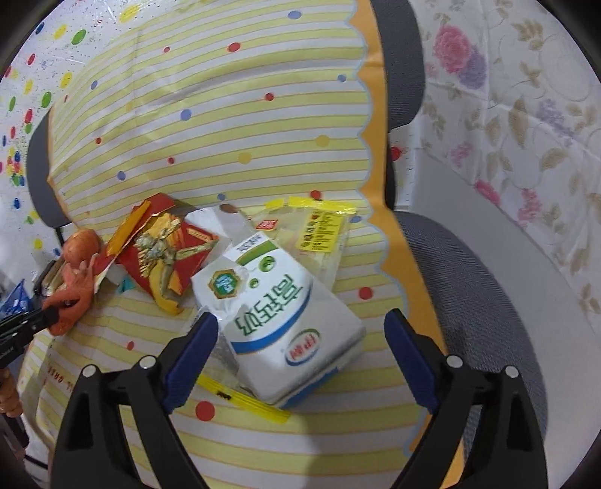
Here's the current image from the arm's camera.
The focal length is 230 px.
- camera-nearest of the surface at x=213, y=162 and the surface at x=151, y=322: The surface at x=151, y=322
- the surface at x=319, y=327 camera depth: 11 cm
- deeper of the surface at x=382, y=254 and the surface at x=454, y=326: The surface at x=382, y=254
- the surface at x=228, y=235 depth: 24 cm
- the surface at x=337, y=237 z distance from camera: 21 cm
